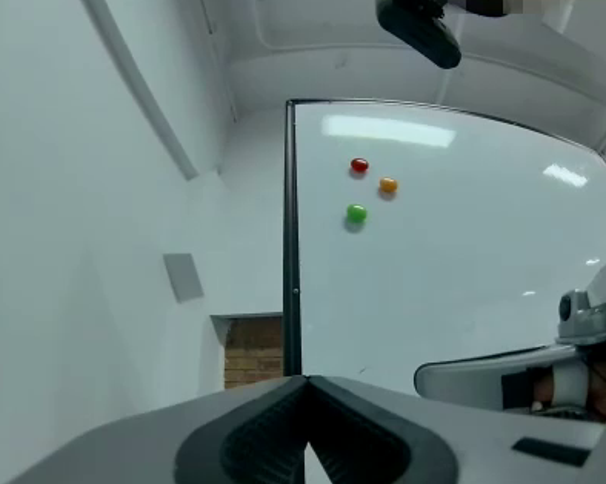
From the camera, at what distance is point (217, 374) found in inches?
35.91

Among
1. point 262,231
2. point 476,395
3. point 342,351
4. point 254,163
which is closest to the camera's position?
point 476,395

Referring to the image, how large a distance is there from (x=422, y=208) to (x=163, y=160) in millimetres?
1081

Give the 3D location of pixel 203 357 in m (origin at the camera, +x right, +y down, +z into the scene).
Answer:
(-0.414, 0.471, 0.845)

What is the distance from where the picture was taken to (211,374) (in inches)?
34.29

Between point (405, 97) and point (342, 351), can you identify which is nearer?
point (342, 351)

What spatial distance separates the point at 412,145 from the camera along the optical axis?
0.40 meters

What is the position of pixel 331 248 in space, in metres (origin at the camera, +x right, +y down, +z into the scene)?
(0.036, 0.008, 0.291)

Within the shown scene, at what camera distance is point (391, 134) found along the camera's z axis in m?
0.41

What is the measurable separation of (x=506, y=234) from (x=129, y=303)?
39.64 inches

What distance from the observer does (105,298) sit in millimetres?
571

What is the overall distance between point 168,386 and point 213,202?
87.0cm

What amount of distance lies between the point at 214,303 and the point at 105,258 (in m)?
0.50

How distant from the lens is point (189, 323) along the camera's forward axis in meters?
0.89

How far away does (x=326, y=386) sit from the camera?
9.0cm

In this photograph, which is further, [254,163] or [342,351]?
[254,163]

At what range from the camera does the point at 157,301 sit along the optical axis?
814 mm

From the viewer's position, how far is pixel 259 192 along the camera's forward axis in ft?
4.28

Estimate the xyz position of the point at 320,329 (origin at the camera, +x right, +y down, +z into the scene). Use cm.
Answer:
(1.9, 9.5, 23.9)

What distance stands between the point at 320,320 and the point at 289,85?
1914 millimetres

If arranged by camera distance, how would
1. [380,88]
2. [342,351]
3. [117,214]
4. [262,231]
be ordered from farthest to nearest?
[380,88], [262,231], [117,214], [342,351]

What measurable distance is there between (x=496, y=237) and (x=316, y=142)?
0.34 meters

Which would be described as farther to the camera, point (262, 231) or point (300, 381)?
point (262, 231)
